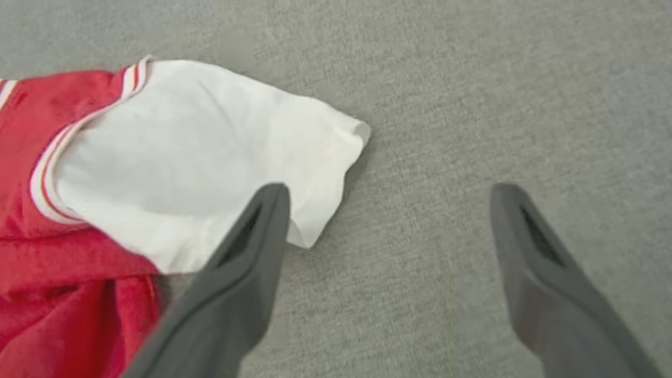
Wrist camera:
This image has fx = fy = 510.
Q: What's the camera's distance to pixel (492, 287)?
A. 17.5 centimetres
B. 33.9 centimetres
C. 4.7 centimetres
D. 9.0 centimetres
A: A
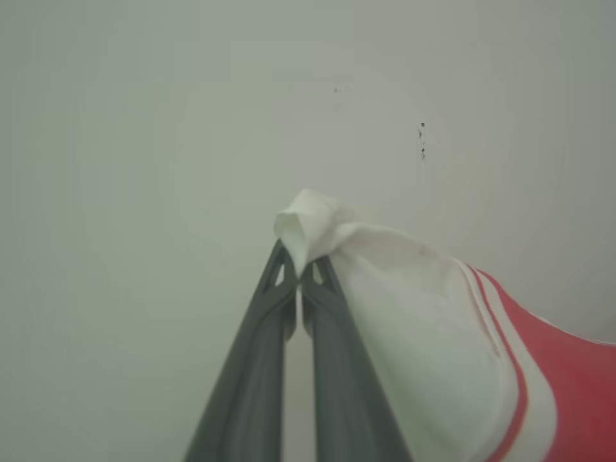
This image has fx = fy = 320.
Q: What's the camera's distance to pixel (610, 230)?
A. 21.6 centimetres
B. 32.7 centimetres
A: B
